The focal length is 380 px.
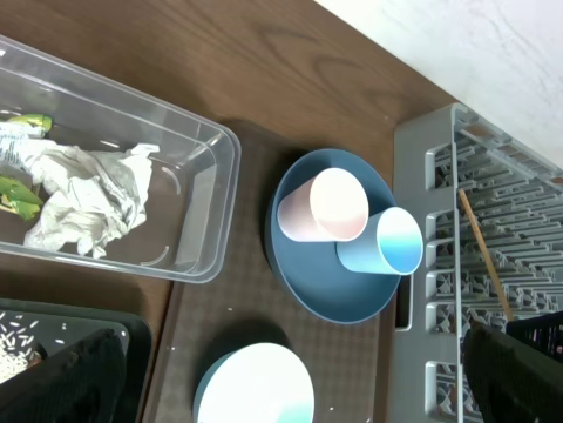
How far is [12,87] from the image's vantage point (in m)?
0.294

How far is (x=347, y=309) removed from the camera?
44.5cm

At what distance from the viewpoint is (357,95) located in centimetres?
57.4

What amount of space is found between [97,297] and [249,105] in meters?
0.270

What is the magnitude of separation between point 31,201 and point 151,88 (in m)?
0.173

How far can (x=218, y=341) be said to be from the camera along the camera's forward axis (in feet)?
1.261

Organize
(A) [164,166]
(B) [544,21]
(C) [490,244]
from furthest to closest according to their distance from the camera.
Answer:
1. (C) [490,244]
2. (B) [544,21]
3. (A) [164,166]

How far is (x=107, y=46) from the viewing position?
15.24 inches

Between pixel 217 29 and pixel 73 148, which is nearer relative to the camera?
pixel 73 148

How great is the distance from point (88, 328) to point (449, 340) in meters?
0.385

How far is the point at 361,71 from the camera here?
592 millimetres

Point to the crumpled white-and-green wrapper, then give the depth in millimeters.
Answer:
(77, 187), 281 millimeters

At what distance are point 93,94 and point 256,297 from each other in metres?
0.250

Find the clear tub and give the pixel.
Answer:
(207,201)

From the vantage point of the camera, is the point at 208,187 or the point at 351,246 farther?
the point at 351,246

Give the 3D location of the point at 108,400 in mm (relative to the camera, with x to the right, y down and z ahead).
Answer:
(-40, 44, 89)

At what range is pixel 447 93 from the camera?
715 millimetres

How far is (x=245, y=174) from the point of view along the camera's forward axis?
1.443 ft

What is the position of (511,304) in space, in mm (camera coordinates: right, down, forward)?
(402, 163, 649)
